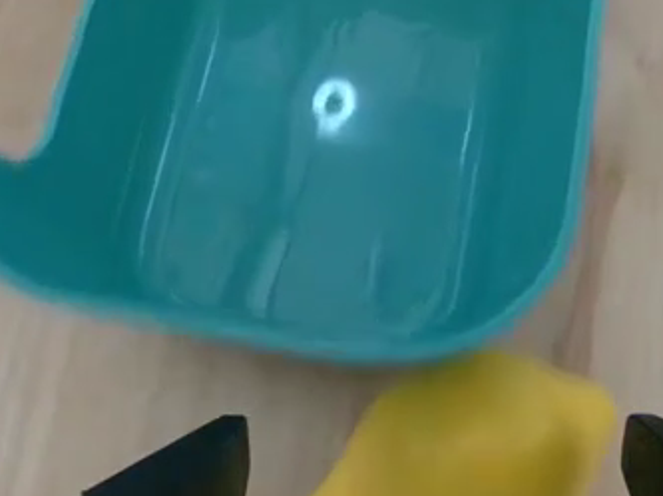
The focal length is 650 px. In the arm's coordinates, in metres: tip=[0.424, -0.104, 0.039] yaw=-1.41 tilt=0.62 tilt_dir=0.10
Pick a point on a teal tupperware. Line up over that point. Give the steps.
Teal tupperware: pixel (100, 210)
Where the gripper would land: (433, 457)
Offset right in the picture ≈ -0.072 m
Offset up in the picture ≈ 0.055 m
Picture right, in the arm's axes = (cos(yaw), sin(yaw)) = (cos(-1.41), sin(-1.41)) = (0.160, -0.987)
Picture up, in the arm's axes = (-sin(yaw), cos(yaw)) = (0.987, 0.160)
Move = offset right × picture right + offset up × picture up = -0.072 × (0.160, -0.987) + 0.055 × (0.987, 0.160) = (0.043, 0.080) m
Target = tip + move = (0.424, -0.104) + (0.043, 0.080) = (0.467, -0.024) m
Distance to move = √(0.043² + 0.080²) = 0.091 m
Lined up before moving (within 0.02 m)? 0.091 ≥ 0.02, so no
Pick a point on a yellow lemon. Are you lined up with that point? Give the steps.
Yellow lemon: pixel (468, 467)
Where the gripper would land: (433, 457)
Offset right in the picture ≈ 0.007 m
Offset up in the picture ≈ -0.001 m
Picture right, in the arm's axes = (cos(yaw), sin(yaw)) = (cos(-1.41), sin(-1.41)) = (0.160, -0.987)
Picture up, in the arm's axes = (-sin(yaw), cos(yaw)) = (0.987, 0.160)
Move = offset right × picture right + offset up × picture up = 0.007 × (0.160, -0.987) + (-0.001) × (0.987, 0.160) = (0.000, -0.007) m
Target = tip + move = (0.424, -0.104) + (0.000, -0.007) = (0.424, -0.111) m
Distance to move = √(0.000² + (-0.007)²) = 0.007 m
Lined up (within 0.02 m)? 0.007 < 0.02, so yes
